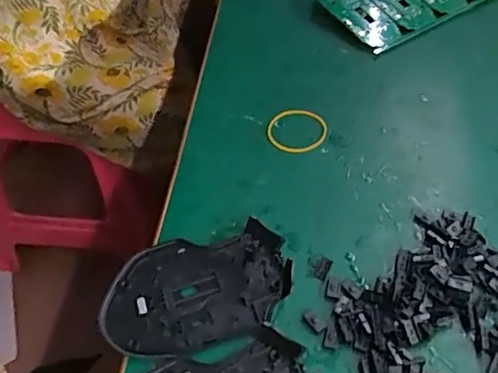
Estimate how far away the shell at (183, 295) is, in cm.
32.5
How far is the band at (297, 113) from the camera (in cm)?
42.3
